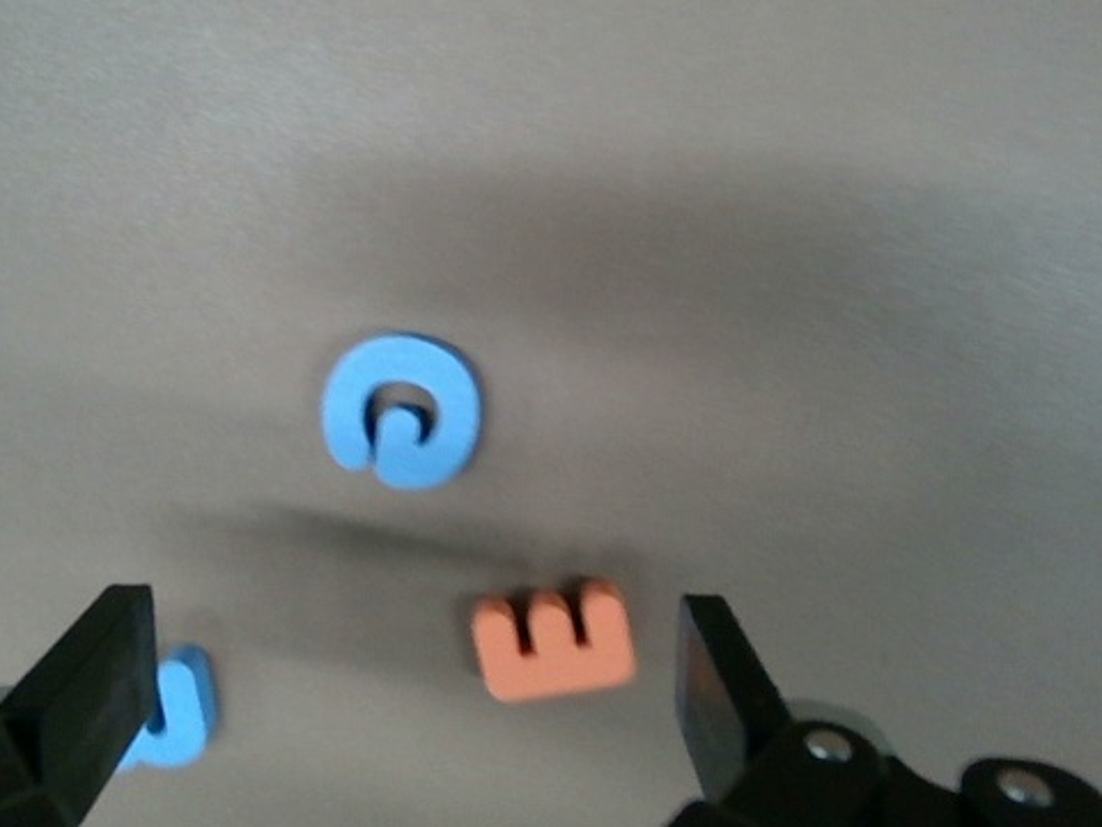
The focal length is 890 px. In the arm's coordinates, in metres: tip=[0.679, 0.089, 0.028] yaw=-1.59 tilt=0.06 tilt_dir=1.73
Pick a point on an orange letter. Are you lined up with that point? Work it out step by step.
Orange letter: at (554, 637)
Spot straight below the gripper: (434, 571)
Error right in the picture ≈ 0.026 m
Error up in the picture ≈ -0.010 m
Picture right, in the arm's axes = (cos(yaw), sin(yaw)) = (cos(-1.59), sin(-1.59)) = (-0.019, -1.000)
Picture up, in the arm's axes = (-sin(yaw), cos(yaw)) = (1.000, -0.019)
Move = error right · picture right + error up · picture up = 0.026 · (-0.019, -1.000) + (-0.010) · (1.000, -0.019) = (-0.010, -0.026) m
Goal = tip + move = (0.679, 0.089) + (-0.010, -0.026) = (0.669, 0.063) m
Distance to move = √((-0.010)² + (-0.026)²) = 0.028 m
Lined up (within 0.02 m)? 0.028 ≥ 0.02, so no
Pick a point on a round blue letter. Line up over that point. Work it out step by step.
Round blue letter: at (402, 410)
Spot straight below the gripper: (434, 571)
Error right in the picture ≈ -0.005 m
Error up in the picture ≈ 0.038 m
Picture right, in the arm's axes = (cos(yaw), sin(yaw)) = (cos(-1.59), sin(-1.59)) = (-0.019, -1.000)
Picture up, in the arm's axes = (-sin(yaw), cos(yaw)) = (1.000, -0.019)
Move = error right · picture right + error up · picture up = -0.005 · (-0.019, -1.000) + 0.038 · (1.000, -0.019) = (0.038, 0.004) m
Goal = tip + move = (0.679, 0.089) + (0.038, 0.004) = (0.717, 0.093) m
Distance to move = √(0.038² + 0.004²) = 0.038 m
Lined up already (within 0.02 m)? 0.038 ≥ 0.02, so no
